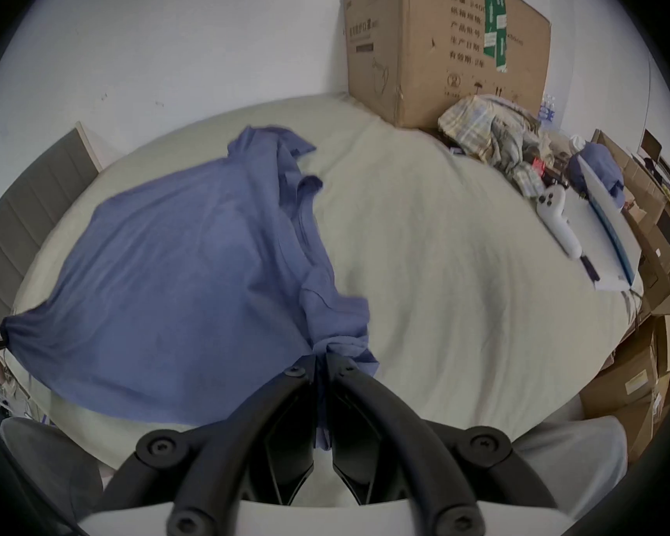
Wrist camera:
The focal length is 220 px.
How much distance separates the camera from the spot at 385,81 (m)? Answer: Depth: 0.443m.
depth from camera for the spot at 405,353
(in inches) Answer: Somewhere near 6.4in.
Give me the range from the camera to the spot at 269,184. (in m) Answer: The depth is 0.262m.
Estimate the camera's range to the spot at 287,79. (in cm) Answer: Around 74.3cm.
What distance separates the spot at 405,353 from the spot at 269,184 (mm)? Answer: My estimate is 245mm.
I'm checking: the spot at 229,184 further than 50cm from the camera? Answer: no
